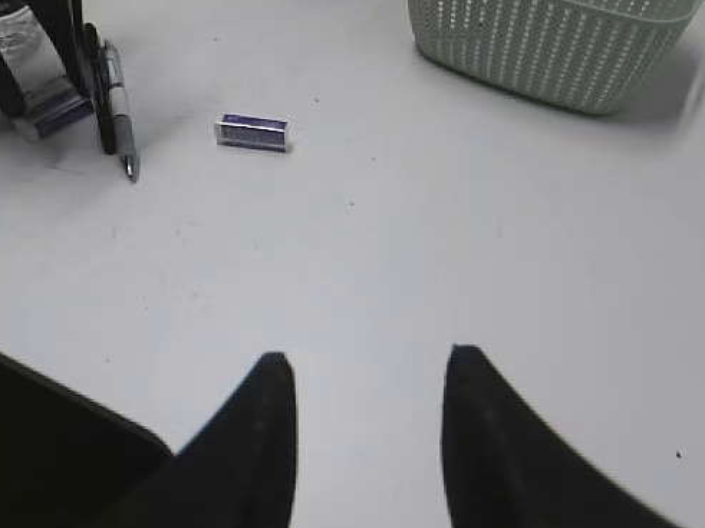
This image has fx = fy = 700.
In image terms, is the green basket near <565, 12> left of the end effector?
No.

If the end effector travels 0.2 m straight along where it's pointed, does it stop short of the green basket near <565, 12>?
Yes.

